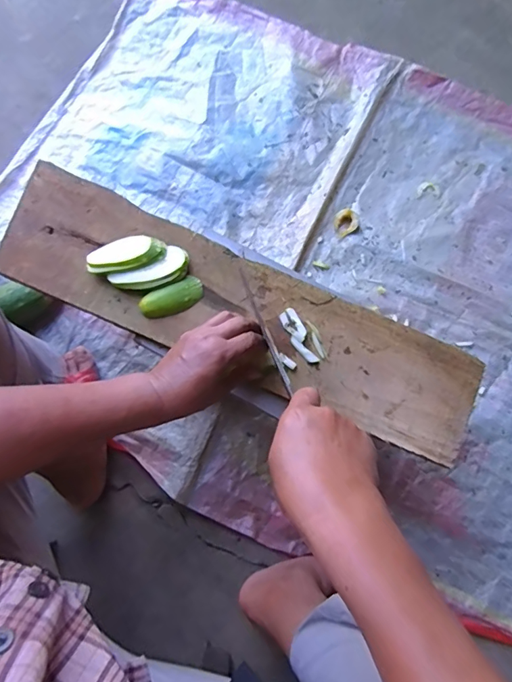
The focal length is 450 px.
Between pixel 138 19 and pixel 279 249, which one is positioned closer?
pixel 279 249

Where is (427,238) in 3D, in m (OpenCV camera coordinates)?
(0.305, -0.182, 0.798)

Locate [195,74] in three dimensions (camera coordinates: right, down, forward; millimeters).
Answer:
(-120, -532, 886)

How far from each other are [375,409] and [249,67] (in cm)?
74.7

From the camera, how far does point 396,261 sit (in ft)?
2.585

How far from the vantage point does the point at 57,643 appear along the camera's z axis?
0.263 metres

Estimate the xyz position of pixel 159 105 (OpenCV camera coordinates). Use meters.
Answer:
(-0.189, -0.464, 0.874)

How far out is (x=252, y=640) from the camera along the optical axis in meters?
0.650

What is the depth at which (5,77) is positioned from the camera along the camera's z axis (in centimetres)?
90.6

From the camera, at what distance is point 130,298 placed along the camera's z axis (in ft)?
1.814

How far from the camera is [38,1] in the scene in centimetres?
94.8

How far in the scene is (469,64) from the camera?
2.947ft

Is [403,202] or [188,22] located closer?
[403,202]

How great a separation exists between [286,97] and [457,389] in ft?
2.151

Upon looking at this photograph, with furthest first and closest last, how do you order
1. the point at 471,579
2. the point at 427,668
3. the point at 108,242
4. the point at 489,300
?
the point at 489,300 → the point at 471,579 → the point at 108,242 → the point at 427,668

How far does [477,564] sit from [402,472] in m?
0.166

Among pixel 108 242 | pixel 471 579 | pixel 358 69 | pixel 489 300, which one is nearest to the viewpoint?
pixel 108 242

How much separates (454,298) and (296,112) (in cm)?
46.2

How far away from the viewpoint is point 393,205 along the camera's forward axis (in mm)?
821

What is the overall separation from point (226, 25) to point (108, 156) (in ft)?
1.269

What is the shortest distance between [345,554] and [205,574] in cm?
48.5

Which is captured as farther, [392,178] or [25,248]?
[392,178]

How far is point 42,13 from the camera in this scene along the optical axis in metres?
0.942
